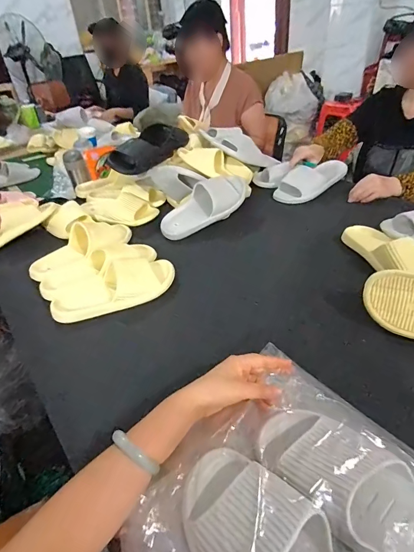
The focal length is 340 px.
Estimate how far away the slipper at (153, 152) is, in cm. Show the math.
Edge pixels: (116, 171), (182, 129)
Actual span parallel to the image plane ≈ 24.0 cm
Span in the image = √((182 - 116)² + (171 - 129)²) = 78 px
Distance from the camera = focal length × actual span / span in the image = 340 × 24.0 / 78 = 104.6 cm
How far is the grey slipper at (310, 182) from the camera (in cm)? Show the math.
Edge pixels: (279, 202), (337, 160)
Actual span parallel to the image plane ≈ 21.1 cm
Span in the image = √((337 - 279)² + (202 - 160)²) = 72 px
Distance from the camera = focal length × actual span / span in the image = 340 × 21.1 / 72 = 99.6 cm
